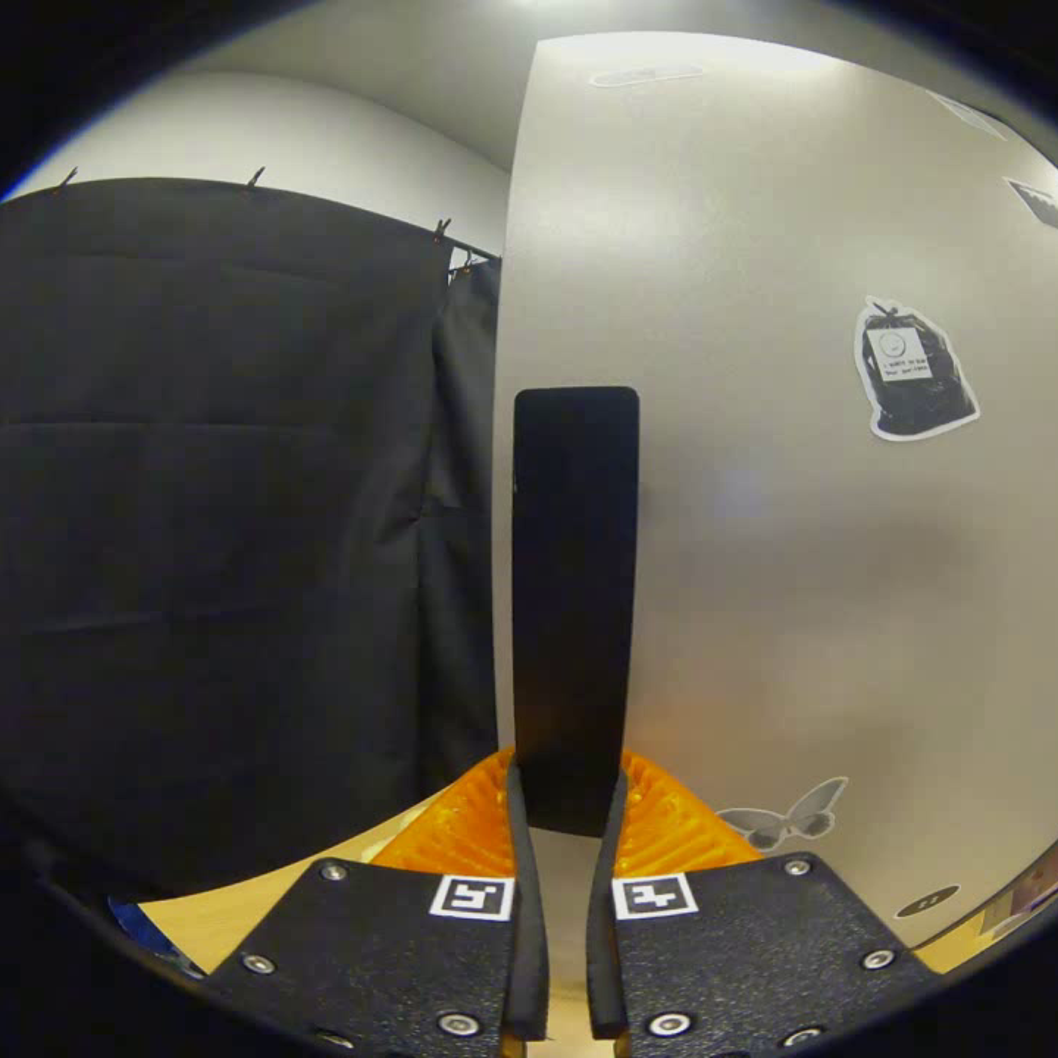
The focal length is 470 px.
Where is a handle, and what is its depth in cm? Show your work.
Location: (573, 588)
Edge pixels: (512, 612), (632, 612)
Size in pixels = 632 - 512 = 120 px
True size ≈ 3.2 cm
Depth = focal length × true size / size in pixels = 470 × 3.2 / 120 = 12.5 cm
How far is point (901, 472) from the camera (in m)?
0.13
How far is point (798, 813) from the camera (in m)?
0.15
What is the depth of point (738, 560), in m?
0.15
